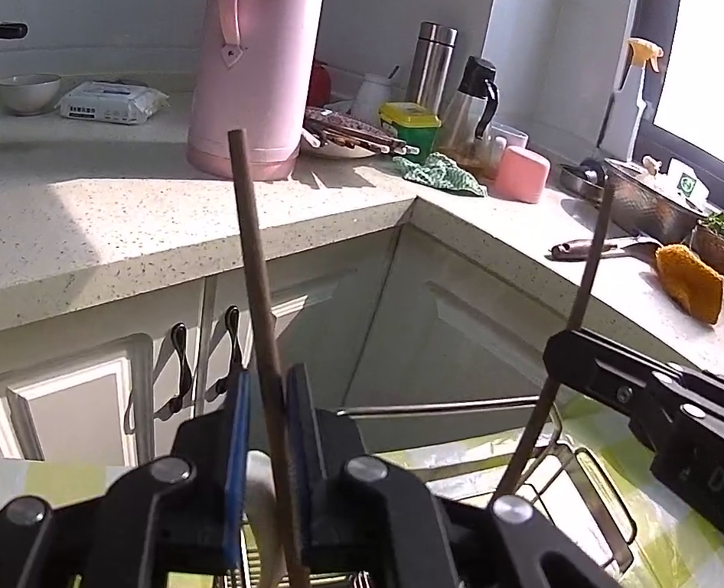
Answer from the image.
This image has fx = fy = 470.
**What depth would a depth sensor at the camera report for the surface at (351, 239)? A rough figure will do.**
approximately 571 mm

**Compare the depth of the surface at (183, 475) and the surface at (70, 53). Which is farther?**
the surface at (70, 53)

**Depth reading at the surface at (27, 73)? A rough figure will do.**
approximately 607 mm

**The surface at (73, 418) nearer to the lens than the surface at (118, 105)? Return a boolean.**
true

**distance from camera to the surface at (402, 312)? A rough figure will do.**
approximately 684 mm

